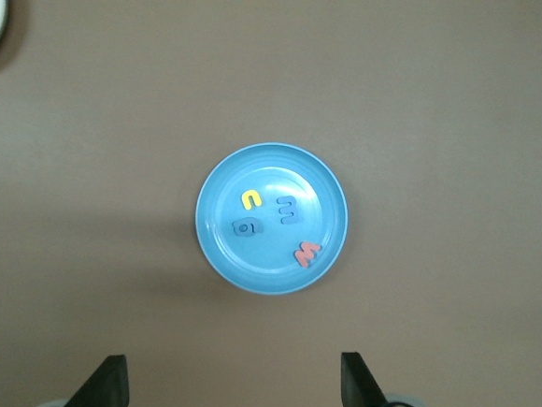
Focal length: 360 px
how much further forward from the gripper tips to the blue plate at [247, 264] Answer: 32.9 cm
Does the hand's line of travel pass the blue plate at [247, 264] at a distance of 1.9 cm or less? Answer: nope
